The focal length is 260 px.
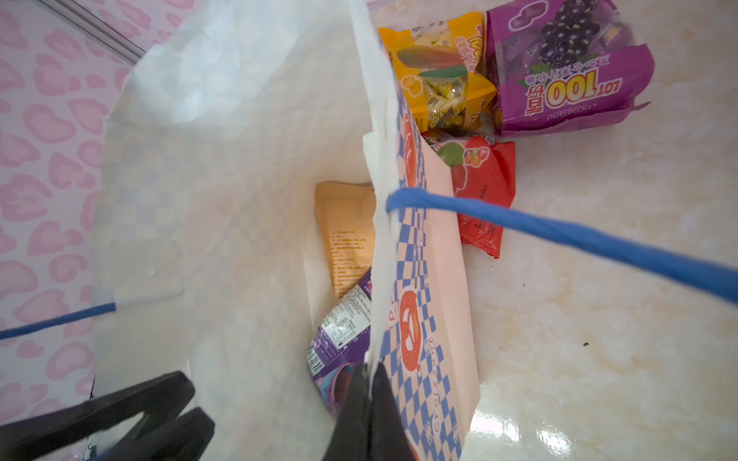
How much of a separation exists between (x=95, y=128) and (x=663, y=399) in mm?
1060

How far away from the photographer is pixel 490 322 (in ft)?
1.046

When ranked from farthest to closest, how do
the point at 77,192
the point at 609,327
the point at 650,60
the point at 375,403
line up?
the point at 77,192, the point at 609,327, the point at 650,60, the point at 375,403

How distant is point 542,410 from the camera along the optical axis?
286 mm

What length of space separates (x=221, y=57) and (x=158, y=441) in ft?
0.523

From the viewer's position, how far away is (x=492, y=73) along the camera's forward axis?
312mm

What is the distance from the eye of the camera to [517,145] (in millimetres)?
340

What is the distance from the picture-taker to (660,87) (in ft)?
0.961

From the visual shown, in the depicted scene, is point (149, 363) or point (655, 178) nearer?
point (149, 363)

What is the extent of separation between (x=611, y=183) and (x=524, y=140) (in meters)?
0.104

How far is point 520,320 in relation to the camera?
0.307 meters

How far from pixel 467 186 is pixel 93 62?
86.6 centimetres

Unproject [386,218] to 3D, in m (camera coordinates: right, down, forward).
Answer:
(0.007, -0.004, 0.087)

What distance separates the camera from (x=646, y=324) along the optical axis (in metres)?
0.265

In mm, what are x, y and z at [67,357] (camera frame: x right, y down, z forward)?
(-658, 260, 566)

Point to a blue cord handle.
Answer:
(559,235)

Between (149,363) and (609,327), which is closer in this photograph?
(149,363)

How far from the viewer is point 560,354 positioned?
0.944 feet
